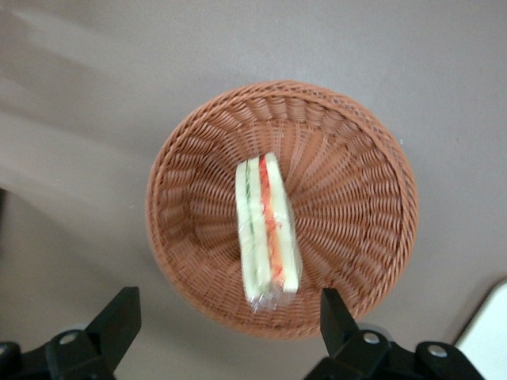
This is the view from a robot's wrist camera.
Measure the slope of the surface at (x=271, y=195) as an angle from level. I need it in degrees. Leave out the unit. 42
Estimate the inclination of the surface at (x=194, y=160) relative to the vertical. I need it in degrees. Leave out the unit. 28
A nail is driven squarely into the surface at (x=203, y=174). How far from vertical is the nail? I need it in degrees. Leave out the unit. 6
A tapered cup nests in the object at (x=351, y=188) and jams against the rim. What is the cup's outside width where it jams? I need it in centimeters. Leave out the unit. 27.3
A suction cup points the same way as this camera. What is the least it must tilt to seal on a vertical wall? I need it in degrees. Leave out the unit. 76
